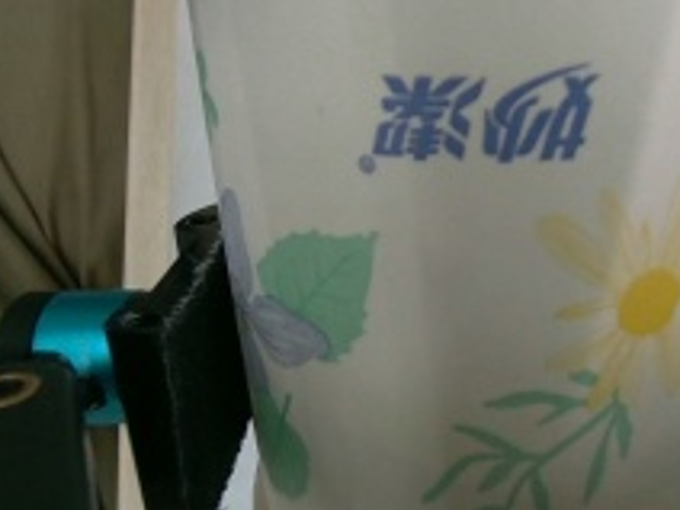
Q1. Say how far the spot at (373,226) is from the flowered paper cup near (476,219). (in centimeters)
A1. 1 cm

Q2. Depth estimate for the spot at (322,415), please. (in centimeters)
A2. 8 cm

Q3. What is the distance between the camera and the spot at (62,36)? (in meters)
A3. 0.33 m

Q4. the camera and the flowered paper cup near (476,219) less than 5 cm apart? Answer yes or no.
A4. No

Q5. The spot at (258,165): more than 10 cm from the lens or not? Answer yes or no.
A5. No

